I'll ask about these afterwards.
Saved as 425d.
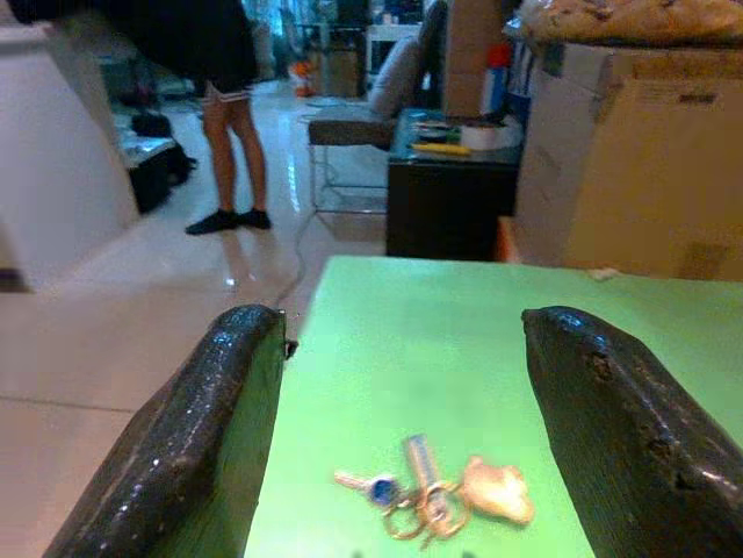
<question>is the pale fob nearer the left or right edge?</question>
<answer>Right</answer>
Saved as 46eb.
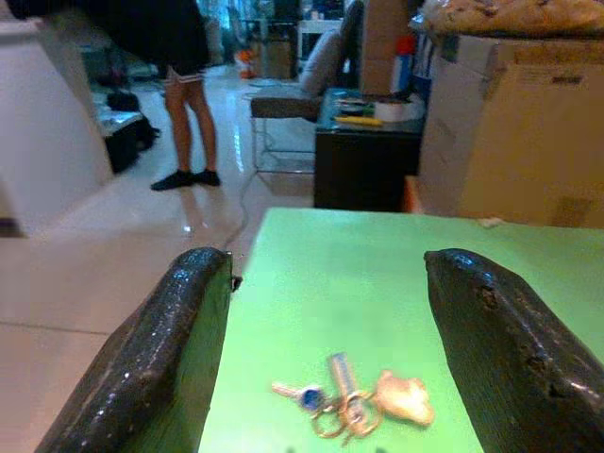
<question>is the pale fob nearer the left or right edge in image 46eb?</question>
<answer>Right</answer>
